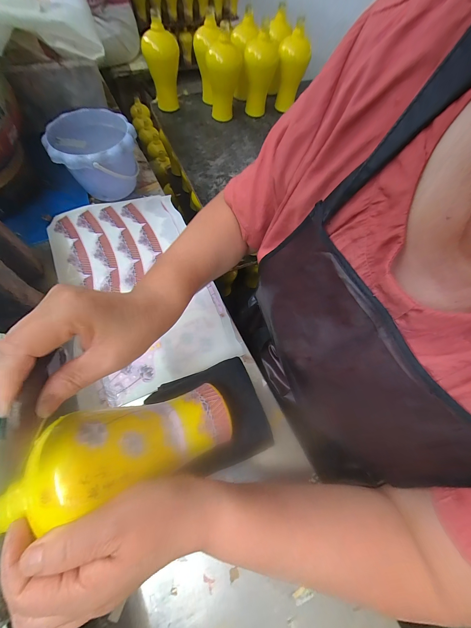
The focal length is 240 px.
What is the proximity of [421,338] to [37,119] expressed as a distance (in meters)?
0.846

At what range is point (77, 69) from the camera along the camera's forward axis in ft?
1.702

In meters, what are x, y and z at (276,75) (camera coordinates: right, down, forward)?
(0.139, -0.800, 0.809)

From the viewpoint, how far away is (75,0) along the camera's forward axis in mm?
540

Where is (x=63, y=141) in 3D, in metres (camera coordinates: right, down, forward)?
(-0.335, -0.336, 0.470)

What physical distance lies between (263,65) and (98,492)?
3.634 ft

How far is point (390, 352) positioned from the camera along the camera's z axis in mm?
187

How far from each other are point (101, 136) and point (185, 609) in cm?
78.4

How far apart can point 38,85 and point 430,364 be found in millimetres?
825

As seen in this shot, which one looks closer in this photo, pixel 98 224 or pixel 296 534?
pixel 296 534

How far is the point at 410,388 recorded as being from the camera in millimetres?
181

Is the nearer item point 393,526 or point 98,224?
point 393,526

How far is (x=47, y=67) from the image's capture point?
48.7 cm

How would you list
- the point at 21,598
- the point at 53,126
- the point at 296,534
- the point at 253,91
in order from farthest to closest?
the point at 253,91, the point at 53,126, the point at 296,534, the point at 21,598

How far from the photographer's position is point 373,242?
0.195 m

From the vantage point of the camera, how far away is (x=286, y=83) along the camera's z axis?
79.8 centimetres

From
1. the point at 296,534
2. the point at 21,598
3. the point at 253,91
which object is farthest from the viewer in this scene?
the point at 253,91

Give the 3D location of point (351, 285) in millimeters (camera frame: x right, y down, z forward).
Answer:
(101, -25, 209)

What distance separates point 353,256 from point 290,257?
0.063 m

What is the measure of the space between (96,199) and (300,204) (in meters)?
0.492

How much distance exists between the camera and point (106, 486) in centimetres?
17.8

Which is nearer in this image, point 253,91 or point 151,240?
point 151,240

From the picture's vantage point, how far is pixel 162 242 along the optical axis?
0.491m
